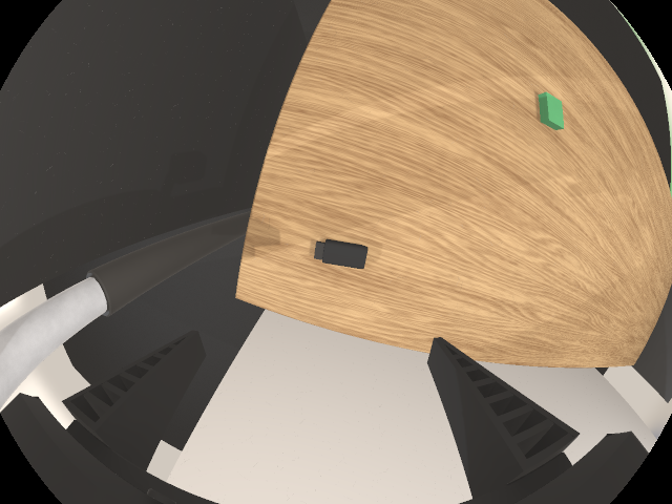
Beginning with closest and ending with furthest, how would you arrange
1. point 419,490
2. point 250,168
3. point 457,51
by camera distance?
1. point 457,51
2. point 419,490
3. point 250,168

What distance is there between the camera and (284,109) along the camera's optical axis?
0.190 metres

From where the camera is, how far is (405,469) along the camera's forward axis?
0.218 meters

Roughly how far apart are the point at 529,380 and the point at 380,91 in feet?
2.801

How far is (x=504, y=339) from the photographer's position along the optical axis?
9.91 inches

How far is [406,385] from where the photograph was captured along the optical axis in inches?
15.85

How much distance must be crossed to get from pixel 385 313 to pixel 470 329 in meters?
0.119

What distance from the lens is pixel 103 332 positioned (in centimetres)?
145.6

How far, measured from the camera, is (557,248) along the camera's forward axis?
21.2 cm

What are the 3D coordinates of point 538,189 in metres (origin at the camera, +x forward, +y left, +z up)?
(0.194, -0.240, 0.074)

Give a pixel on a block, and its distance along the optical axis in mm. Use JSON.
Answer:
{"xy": [550, 111], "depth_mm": 151}

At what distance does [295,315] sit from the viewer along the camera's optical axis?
250 millimetres

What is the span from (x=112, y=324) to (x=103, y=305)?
2165mm

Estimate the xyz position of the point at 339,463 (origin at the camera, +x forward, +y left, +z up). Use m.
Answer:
(0.218, -0.005, -0.282)

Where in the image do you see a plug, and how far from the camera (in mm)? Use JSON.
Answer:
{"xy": [341, 253], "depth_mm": 216}

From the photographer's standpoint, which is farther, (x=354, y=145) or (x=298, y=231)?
(x=298, y=231)

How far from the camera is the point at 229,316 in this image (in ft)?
4.040

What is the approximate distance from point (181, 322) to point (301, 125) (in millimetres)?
1607

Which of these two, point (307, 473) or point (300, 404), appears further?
point (300, 404)
